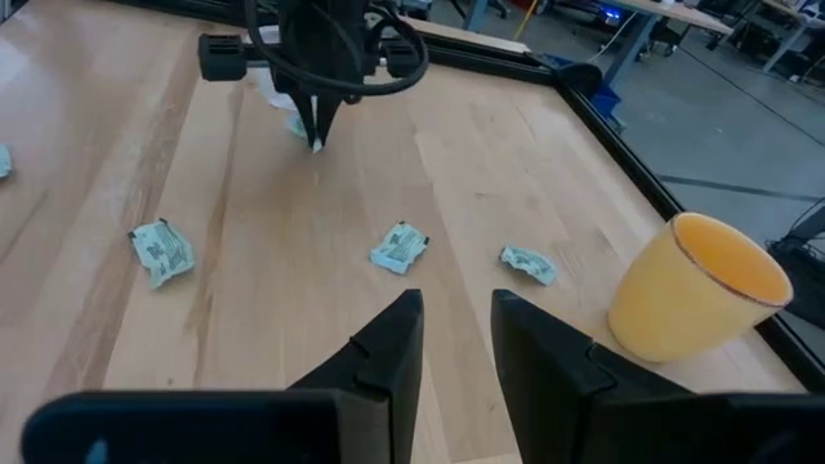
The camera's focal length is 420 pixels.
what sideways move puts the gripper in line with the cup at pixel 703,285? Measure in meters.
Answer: From here, 0.177 meters right.
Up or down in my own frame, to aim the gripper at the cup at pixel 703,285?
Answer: Move down.
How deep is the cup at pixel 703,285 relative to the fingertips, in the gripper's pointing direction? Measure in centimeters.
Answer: Still 14.6 centimeters.
